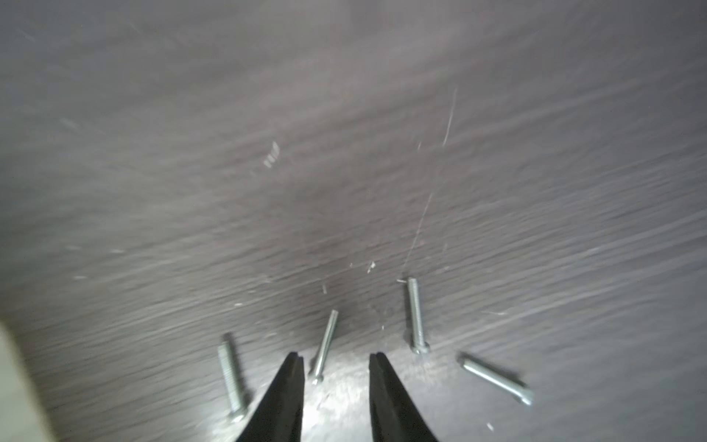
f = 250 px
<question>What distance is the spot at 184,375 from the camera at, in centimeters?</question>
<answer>12.1</answer>
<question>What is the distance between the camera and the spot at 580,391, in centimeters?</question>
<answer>12.8</answer>
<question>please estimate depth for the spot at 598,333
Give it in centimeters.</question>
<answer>12.9</answer>
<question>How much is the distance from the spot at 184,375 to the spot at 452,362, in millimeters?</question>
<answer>134</answer>
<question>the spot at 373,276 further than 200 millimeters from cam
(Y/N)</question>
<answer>N</answer>
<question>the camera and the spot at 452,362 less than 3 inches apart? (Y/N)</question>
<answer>N</answer>
